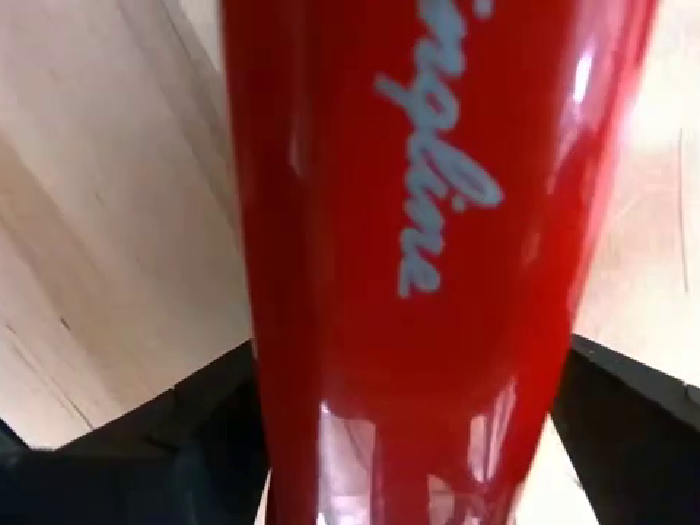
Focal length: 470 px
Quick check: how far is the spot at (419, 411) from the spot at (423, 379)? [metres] Roughly 0.006 metres in a straight line.
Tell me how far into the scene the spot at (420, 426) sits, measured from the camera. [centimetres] It's about 6.8 centimetres away.
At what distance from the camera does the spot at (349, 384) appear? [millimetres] Roughly 65 millimetres.
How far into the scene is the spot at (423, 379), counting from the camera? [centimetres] About 6.4 centimetres from the camera.
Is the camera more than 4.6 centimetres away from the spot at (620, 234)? Yes.
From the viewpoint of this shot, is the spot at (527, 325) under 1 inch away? No.
